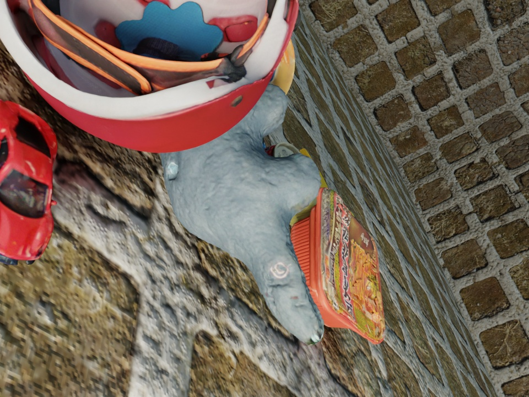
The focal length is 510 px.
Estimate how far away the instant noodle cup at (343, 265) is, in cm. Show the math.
Endpoints: (320, 187), (379, 343)
True span ≈ 21.8 cm
Span in pixels = √((379 - 320)² + (343 - 187)²) = 167 px
Distance from the camera = focal length · true span / span in pixels = 510 · 21.8 / 167 = 66.6 cm
